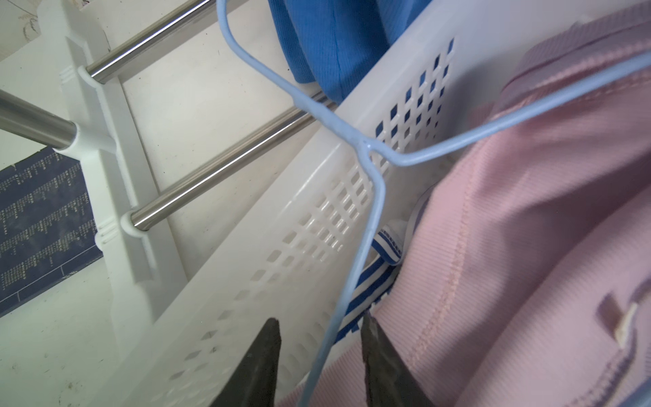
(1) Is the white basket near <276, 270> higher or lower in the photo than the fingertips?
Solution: higher
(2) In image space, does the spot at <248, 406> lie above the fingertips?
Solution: no
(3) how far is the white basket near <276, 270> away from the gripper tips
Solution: 1.3 inches
